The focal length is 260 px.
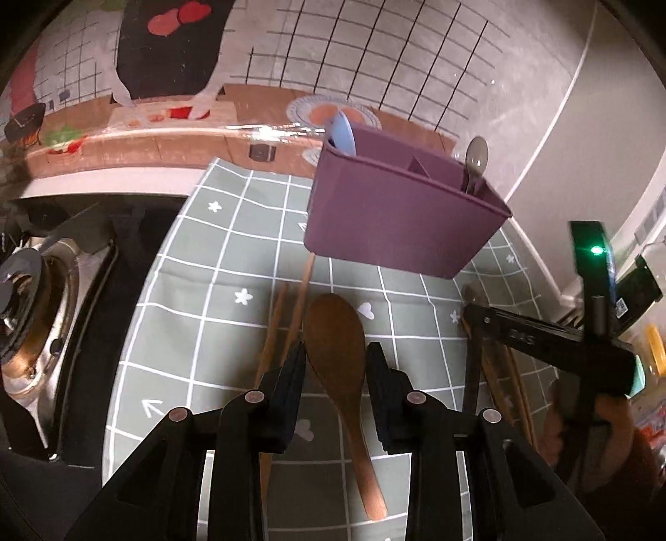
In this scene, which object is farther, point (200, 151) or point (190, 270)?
point (200, 151)

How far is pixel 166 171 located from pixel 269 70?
0.599ft

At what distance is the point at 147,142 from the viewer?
0.768 ft

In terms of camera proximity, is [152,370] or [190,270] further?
[190,270]

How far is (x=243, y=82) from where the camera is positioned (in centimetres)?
21.4

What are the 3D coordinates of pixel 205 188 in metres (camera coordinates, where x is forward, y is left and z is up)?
(0.236, 0.137, 0.099)

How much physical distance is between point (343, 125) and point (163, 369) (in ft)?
0.649

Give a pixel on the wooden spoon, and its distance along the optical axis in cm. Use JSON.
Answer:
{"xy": [339, 357], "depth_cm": 12.0}

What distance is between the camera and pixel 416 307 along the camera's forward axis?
0.228 meters

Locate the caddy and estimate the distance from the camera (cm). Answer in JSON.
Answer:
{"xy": [399, 220], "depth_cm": 20.4}

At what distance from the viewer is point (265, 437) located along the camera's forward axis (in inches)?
2.36

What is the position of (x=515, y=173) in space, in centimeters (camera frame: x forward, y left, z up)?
(31.3, -29.7, 17.7)

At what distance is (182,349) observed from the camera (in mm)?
146

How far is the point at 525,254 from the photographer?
0.301 metres

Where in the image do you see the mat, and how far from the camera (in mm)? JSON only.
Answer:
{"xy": [200, 316], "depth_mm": 166}

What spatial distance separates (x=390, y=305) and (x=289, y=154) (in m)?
0.216

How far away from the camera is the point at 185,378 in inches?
5.35

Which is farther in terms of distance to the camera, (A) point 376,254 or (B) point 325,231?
(A) point 376,254

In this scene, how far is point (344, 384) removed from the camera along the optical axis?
11.3 centimetres

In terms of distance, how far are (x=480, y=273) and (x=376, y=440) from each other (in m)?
0.253
